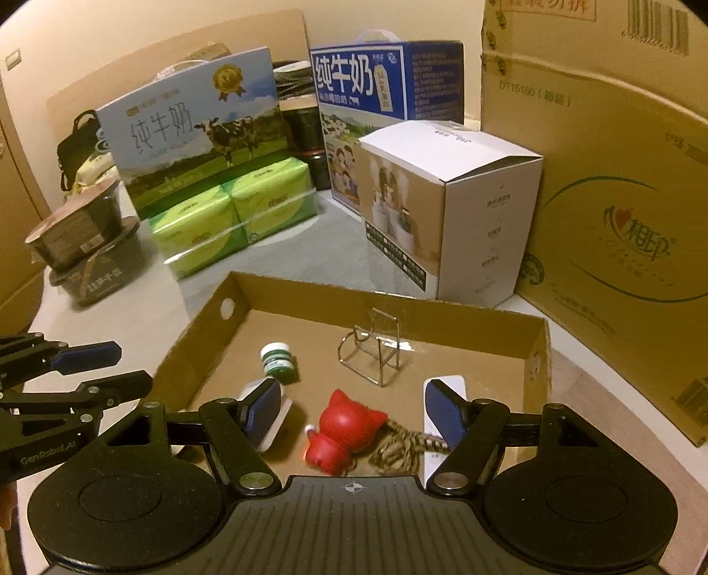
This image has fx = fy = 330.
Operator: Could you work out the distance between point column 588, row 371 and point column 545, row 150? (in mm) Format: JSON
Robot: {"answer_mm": 226}
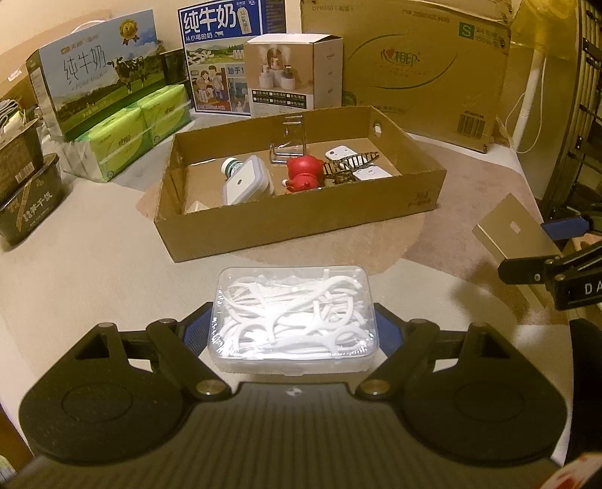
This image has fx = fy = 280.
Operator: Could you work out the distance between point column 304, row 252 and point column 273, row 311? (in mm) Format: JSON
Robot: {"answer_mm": 169}
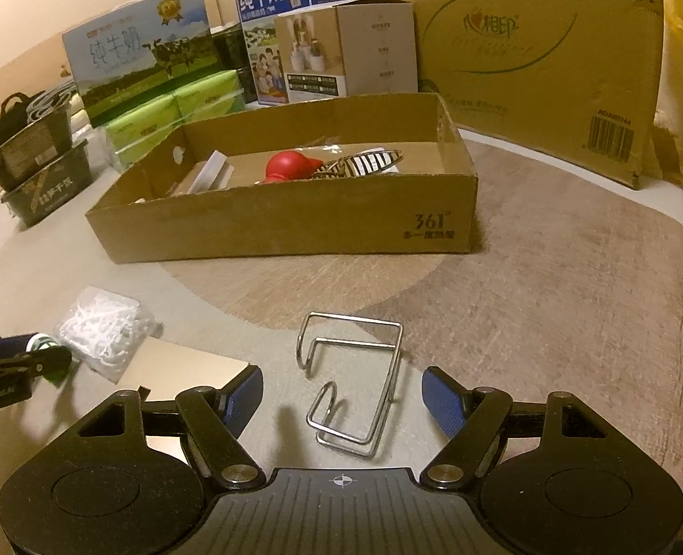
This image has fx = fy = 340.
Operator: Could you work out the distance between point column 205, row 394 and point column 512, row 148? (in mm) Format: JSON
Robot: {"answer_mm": 419}
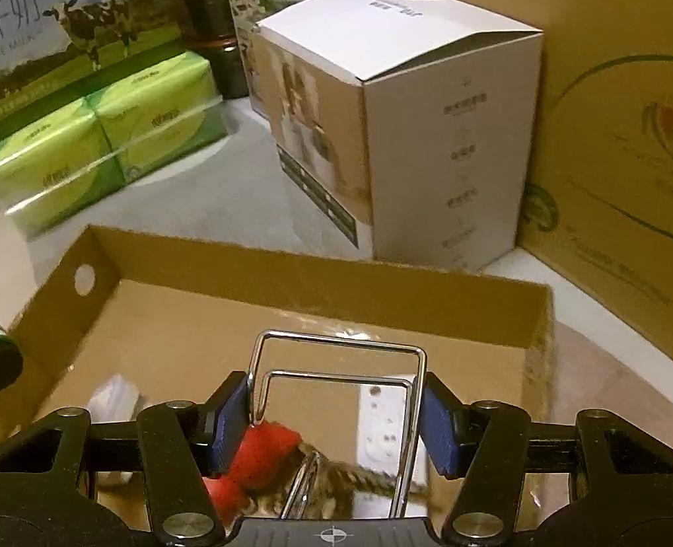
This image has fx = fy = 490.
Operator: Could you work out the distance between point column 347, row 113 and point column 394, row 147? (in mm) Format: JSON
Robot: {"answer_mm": 30}
